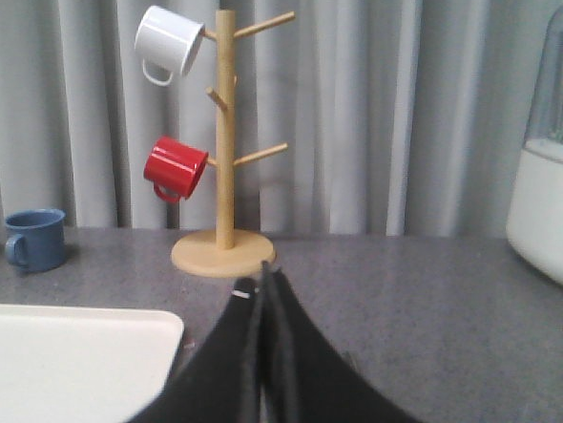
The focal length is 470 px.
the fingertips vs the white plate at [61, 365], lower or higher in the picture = Higher.
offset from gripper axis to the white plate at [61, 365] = 18.5 centimeters left, then 24.3 centimeters down.
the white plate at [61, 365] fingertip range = 39.8 centimeters.
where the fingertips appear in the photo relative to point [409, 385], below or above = Above.
